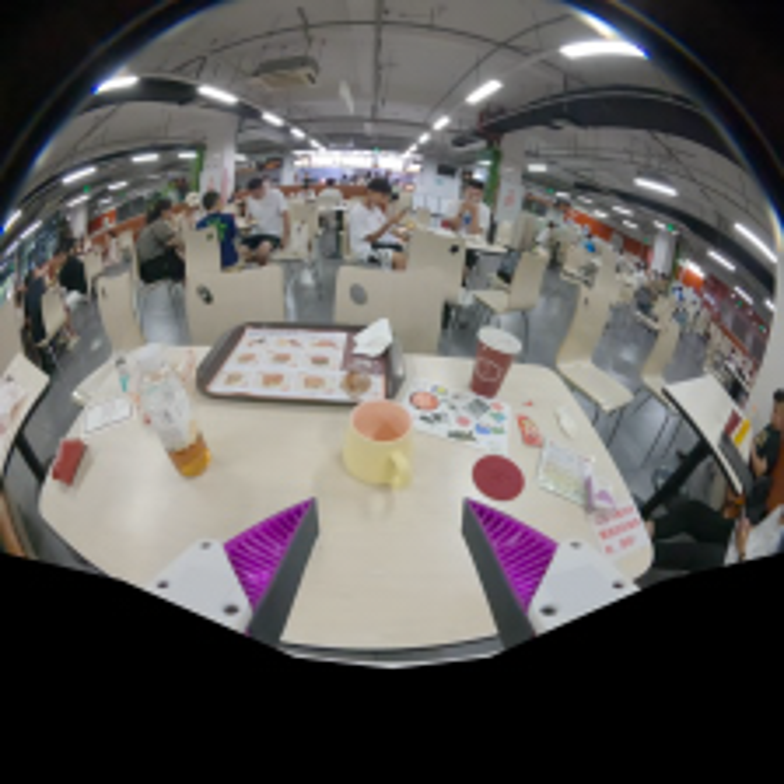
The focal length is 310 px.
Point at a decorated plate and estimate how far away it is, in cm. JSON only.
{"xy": [442, 407], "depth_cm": 57.5}
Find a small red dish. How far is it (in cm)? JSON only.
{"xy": [498, 477], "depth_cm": 44.9}
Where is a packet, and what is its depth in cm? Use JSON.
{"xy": [617, 526], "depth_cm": 36.8}
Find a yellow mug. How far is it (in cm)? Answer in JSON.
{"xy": [379, 442], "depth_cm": 37.2}
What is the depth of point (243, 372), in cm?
58.4
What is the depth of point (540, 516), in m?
0.394
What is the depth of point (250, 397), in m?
0.520
